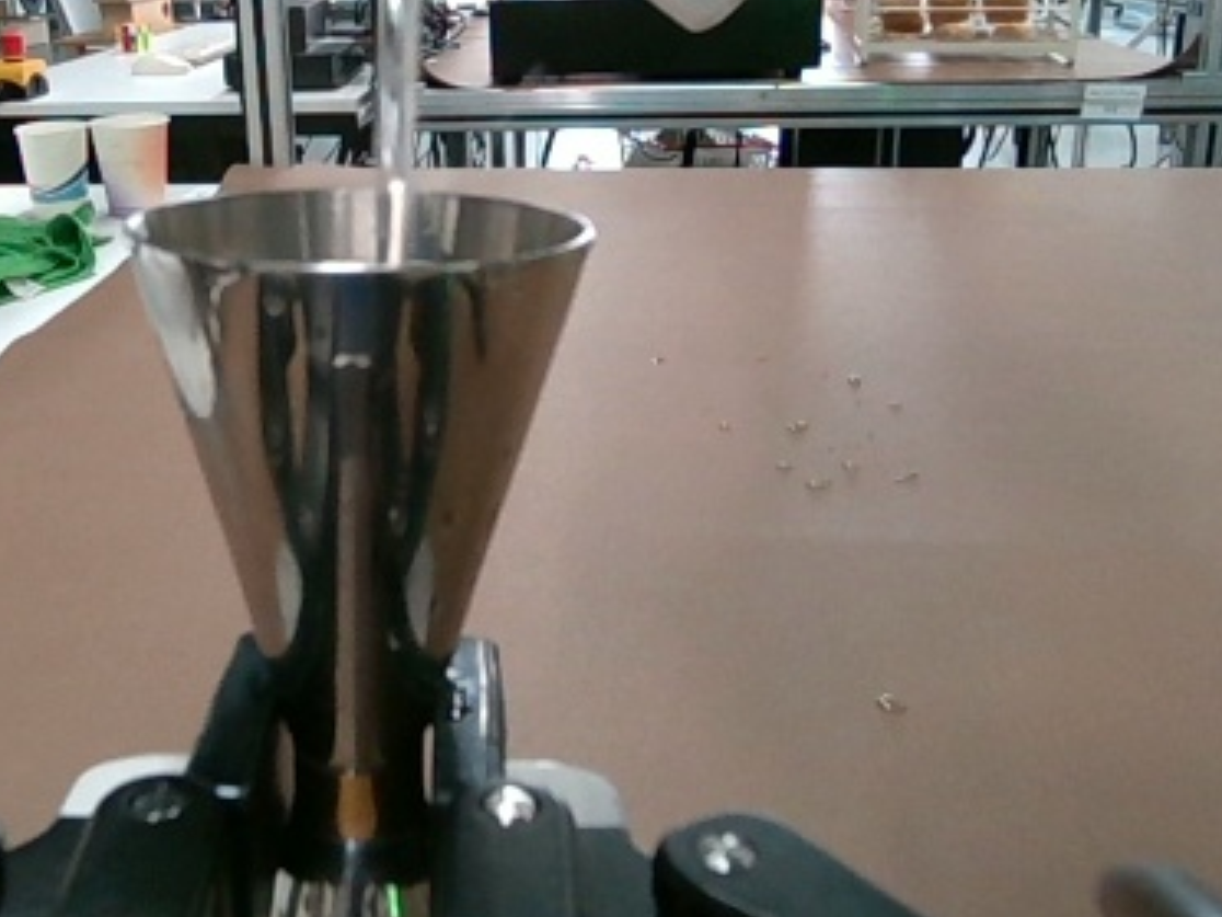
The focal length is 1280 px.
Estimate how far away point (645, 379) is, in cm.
72.1
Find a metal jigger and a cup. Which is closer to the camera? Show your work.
Metal jigger: pixel (356, 333), depth ≈ 10.5 cm
Cup: pixel (139, 136), depth ≈ 117.9 cm
Comparison: 10.5 < 117.9
Closer to the camera: metal jigger
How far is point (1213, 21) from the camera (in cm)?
174.7
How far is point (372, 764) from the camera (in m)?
0.13
